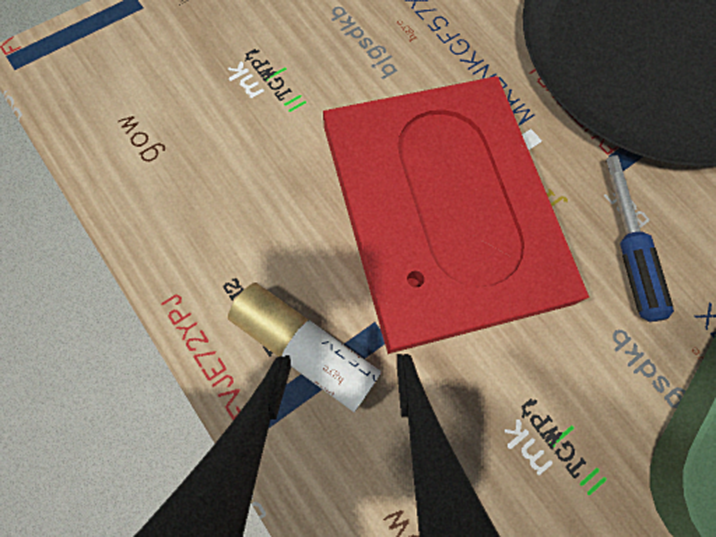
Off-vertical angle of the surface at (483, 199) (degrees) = 90
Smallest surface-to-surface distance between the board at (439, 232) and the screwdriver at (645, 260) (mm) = 27
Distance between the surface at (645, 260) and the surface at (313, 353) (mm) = 163
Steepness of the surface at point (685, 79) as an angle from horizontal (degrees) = 0
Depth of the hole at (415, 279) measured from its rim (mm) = 13
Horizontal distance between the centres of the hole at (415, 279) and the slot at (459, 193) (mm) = 50
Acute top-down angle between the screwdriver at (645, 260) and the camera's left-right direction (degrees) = 84
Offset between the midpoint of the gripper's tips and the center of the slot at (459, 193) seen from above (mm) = 107
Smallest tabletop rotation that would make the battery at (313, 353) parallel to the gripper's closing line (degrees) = 36
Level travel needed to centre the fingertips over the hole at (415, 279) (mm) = 58
